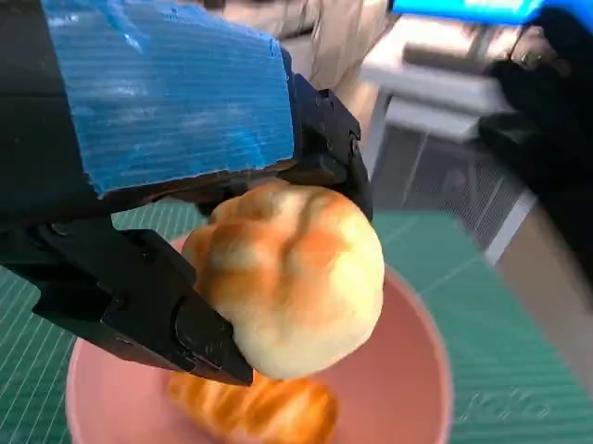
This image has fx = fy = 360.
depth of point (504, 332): 34.4 cm
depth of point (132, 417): 18.7 cm
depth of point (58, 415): 23.9 cm
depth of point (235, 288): 11.6 cm
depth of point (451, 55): 99.1 cm
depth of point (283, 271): 11.6 cm
